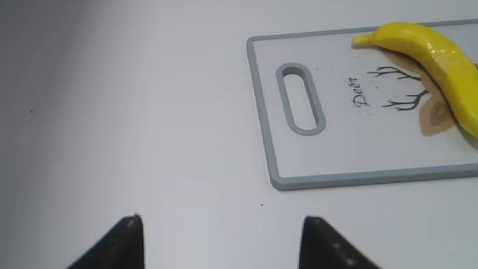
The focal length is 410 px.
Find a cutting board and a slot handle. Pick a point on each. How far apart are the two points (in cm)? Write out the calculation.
Cutting board: pixel (278, 126), depth ~ 43.4 cm
Slot handle: pixel (301, 98), depth ~ 46.1 cm
Gap across the image ~ 4.3 cm
Depth gap = 46.1 - 43.4 = 2.7 cm
Distance = sqrt(gap across the image**2 + depth gap**2) = sqrt(4.3**2 + 2.7**2) = 5.1 cm
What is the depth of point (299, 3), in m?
0.583
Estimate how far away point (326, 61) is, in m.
0.495
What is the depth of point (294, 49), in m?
0.512
